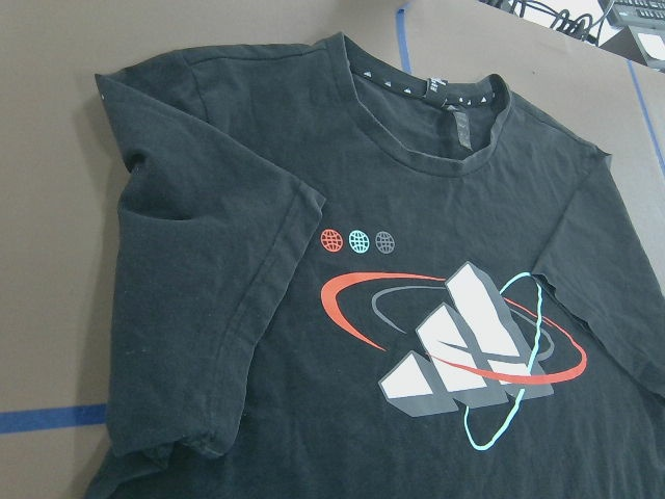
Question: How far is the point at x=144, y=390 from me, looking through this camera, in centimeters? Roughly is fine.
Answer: The camera is 24 cm from the point at x=144, y=390.

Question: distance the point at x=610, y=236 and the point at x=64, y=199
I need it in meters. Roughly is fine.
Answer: About 0.49 m, straight-line.

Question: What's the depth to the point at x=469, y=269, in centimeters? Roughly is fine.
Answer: About 40 cm from the camera.

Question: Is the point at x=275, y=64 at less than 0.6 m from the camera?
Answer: Yes

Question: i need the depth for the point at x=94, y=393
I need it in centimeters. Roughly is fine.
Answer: About 25 cm.

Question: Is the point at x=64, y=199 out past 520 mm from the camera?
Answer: No

